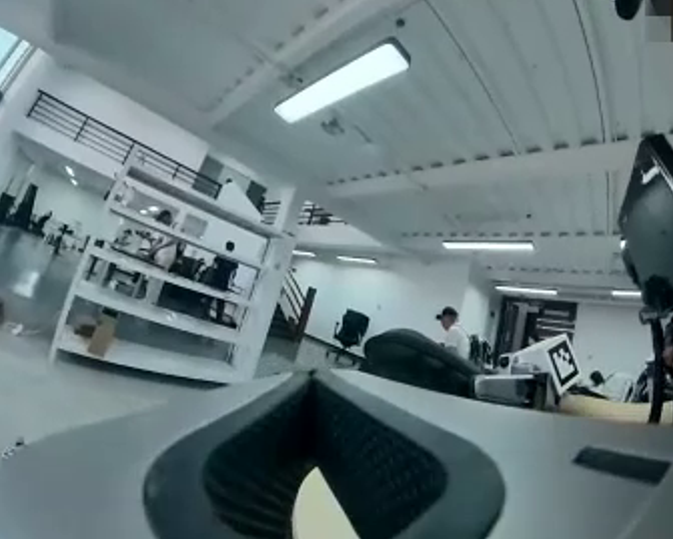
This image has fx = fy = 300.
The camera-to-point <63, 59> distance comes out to 1.9 metres.
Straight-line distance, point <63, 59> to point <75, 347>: 2.9 metres.
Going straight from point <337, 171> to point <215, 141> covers 1.6 metres.
